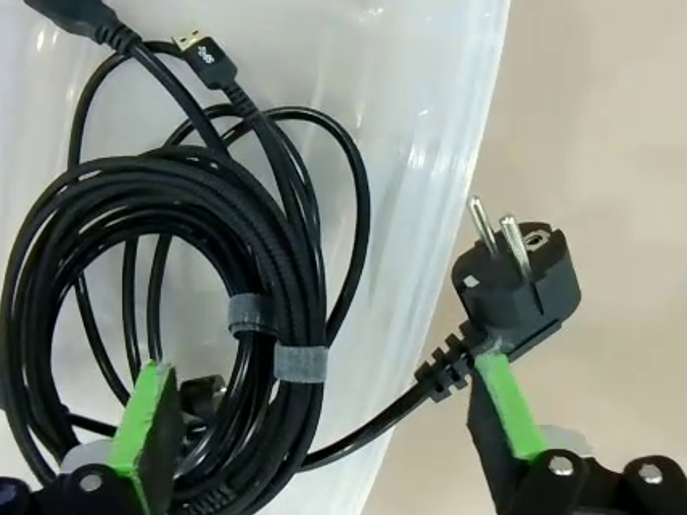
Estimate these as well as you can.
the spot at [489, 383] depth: 5 in
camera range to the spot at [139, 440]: 4 in
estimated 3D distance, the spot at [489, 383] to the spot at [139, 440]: 3 in
